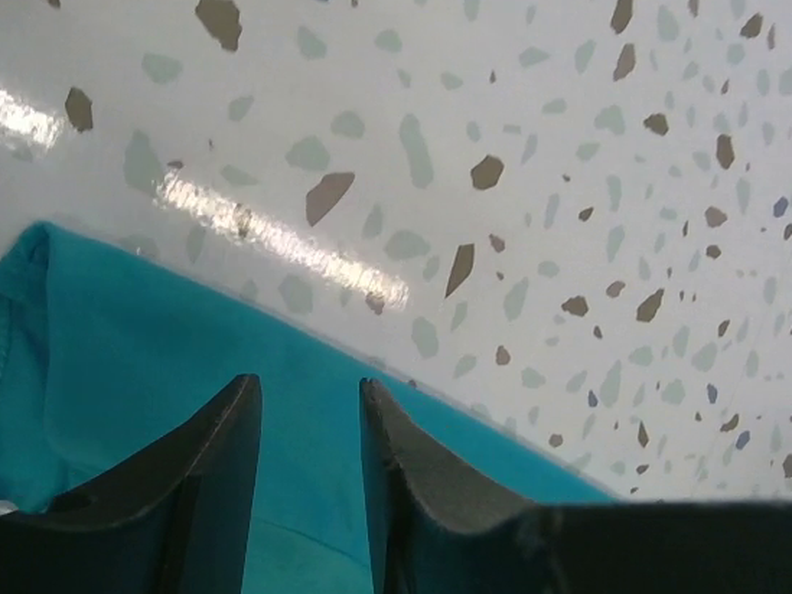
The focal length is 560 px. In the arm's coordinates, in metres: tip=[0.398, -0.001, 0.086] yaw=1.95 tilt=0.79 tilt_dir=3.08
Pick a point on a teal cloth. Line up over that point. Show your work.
Teal cloth: at (94, 351)
Where the gripper would land: (240, 333)
Offset right in the image ≈ -0.051 m
Offset up in the image ≈ -0.002 m
Image right, in the arm's axes = (cos(yaw), sin(yaw)) = (cos(1.95), sin(1.95)) = (-0.370, 0.929)
Image up, in the arm's axes = (-sin(yaw), cos(yaw)) = (-0.929, -0.370)
Move = offset right * image right + offset up * image up = -0.051 * (-0.370, 0.929) + (-0.002) * (-0.929, -0.370) = (0.021, -0.047) m
Goal = tip + move = (0.398, -0.001) + (0.021, -0.047) = (0.419, -0.048) m
Distance to move = sqrt(0.021^2 + (-0.047)^2) = 0.051 m
Lined up before moving (within 0.02 m)? 0.051 >= 0.02, so no
